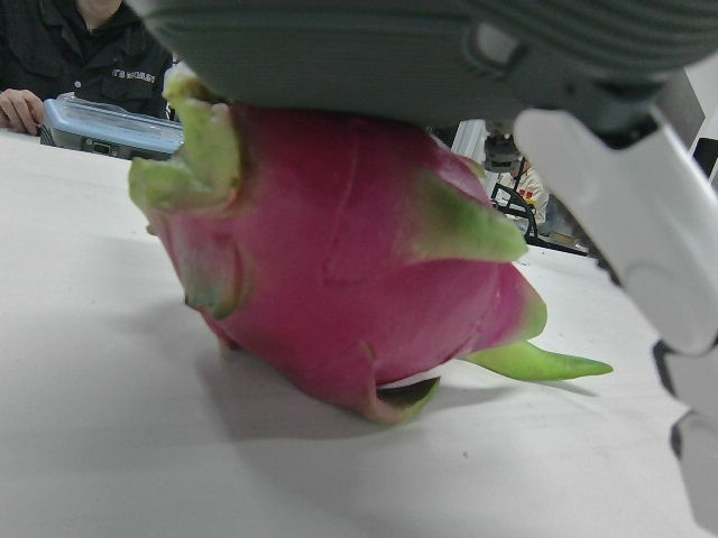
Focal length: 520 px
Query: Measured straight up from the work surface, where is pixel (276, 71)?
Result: approx. 10 cm
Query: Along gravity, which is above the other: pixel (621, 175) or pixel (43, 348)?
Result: pixel (621, 175)
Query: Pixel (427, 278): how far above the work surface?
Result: approx. 6 cm
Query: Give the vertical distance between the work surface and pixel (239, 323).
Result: approx. 3 cm
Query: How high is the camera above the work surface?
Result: approx. 9 cm
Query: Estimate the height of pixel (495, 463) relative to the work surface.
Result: approx. 0 cm
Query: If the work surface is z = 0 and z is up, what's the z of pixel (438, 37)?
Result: approx. 11 cm
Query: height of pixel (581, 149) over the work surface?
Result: approx. 10 cm
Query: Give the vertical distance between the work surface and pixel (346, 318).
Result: approx. 4 cm
